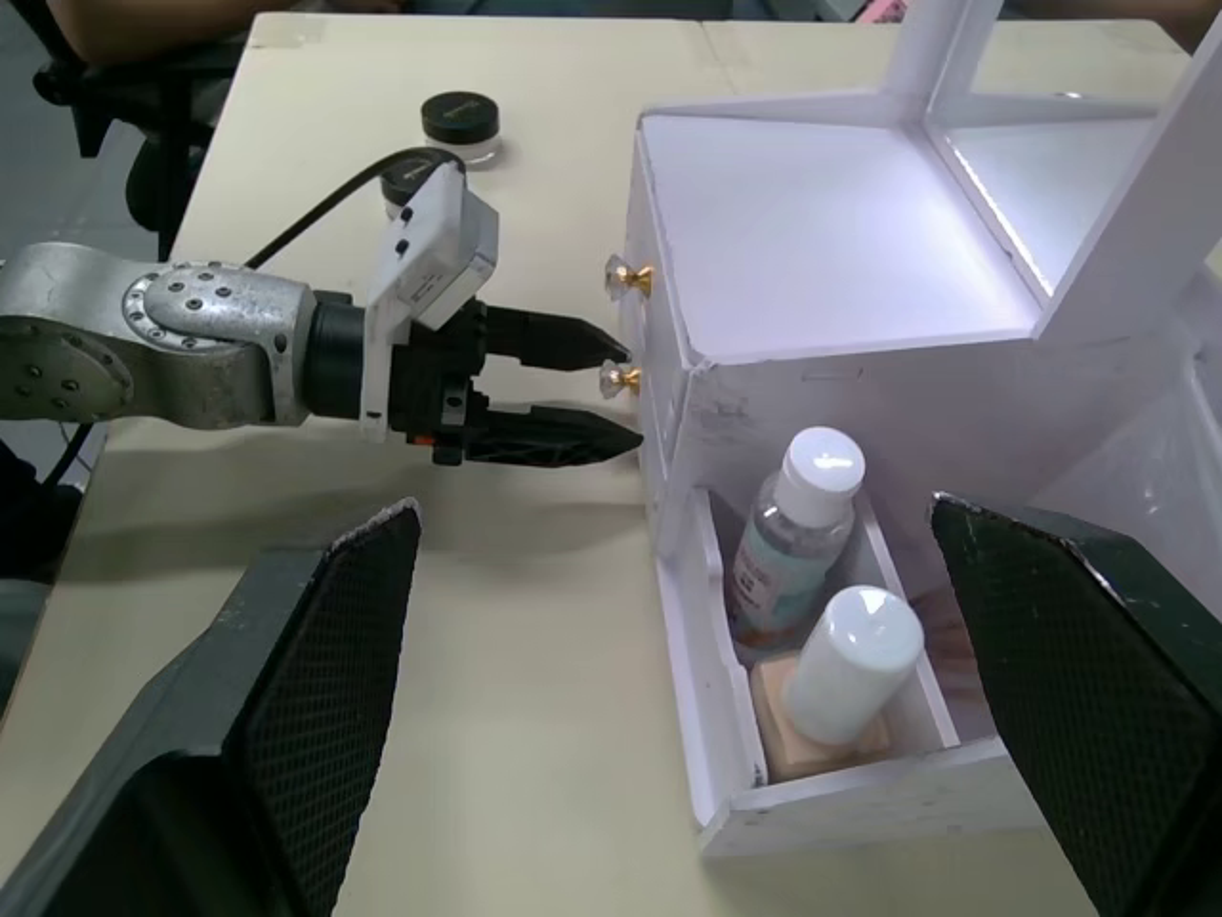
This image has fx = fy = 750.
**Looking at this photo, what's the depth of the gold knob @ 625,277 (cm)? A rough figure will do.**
It's about 28 centimetres away.

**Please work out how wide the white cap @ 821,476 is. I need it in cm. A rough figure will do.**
Best guess: 2 centimetres.

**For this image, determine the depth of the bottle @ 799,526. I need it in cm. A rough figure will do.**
Somewhere near 22 centimetres.

